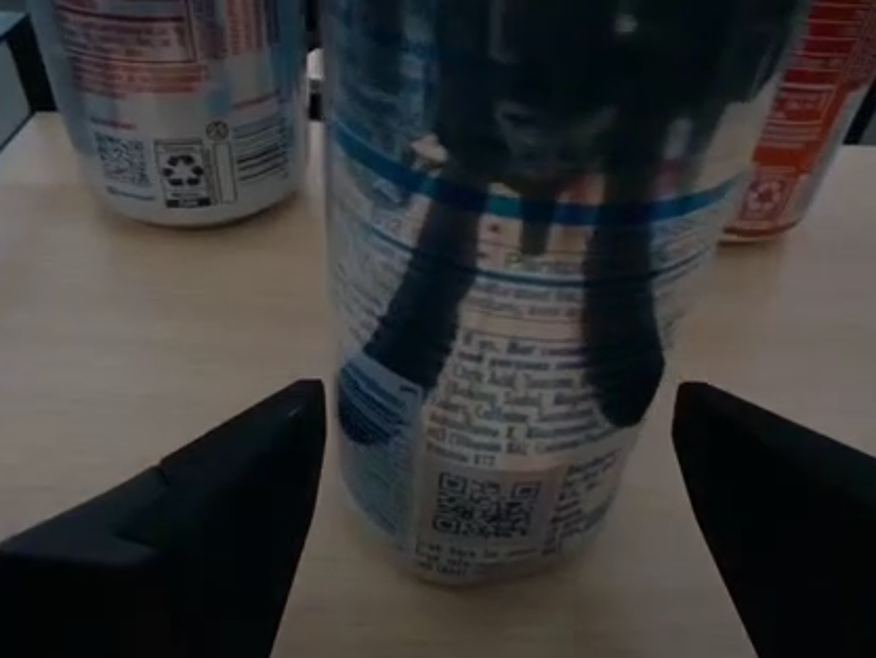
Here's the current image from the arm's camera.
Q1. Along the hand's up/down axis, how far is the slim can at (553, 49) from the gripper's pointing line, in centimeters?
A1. up 5.5 centimeters

